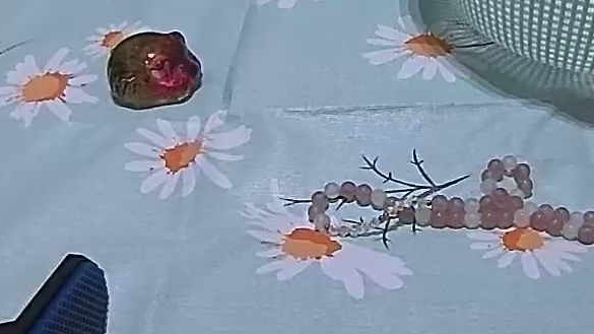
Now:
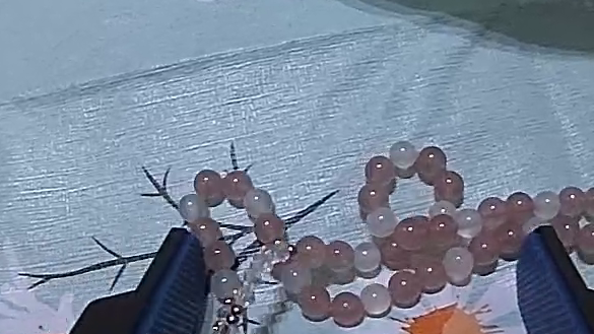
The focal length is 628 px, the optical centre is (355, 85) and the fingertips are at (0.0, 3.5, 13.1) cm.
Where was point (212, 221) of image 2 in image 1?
[401, 183]
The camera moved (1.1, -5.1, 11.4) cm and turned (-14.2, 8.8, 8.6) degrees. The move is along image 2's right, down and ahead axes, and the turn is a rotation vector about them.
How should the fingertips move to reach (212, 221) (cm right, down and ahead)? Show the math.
Same point in image 1: (401, 183)
Lens distortion: small
Corrected for the turn = (401, 183) rotated by (14.2, -8.8, -8.6) degrees = (307, 26)
Shift in y = 26 - 221 = -195 px
Pixels from centre = 26 - 85 = -59 px
Depth = (focal length · move down - pixels from centre · move ahead) / shift = (628 · (-5.1) - (-59) · 11.4) / (-195) = (-3202.8 - (-672.6)) / (-195) = -2530.2 / (-195) = 13.0 cm
Right of the camera ≈ -3.1 cm
Down from the camera ≈ 2.9 cm
Offset = (right, down, depth) - fingertips = (-3.1, 2.9, 13.0) - (0.0, 3.5, 13.1) = (-3.1, -0.6, -0.1) cm
Between the fingers? maybe
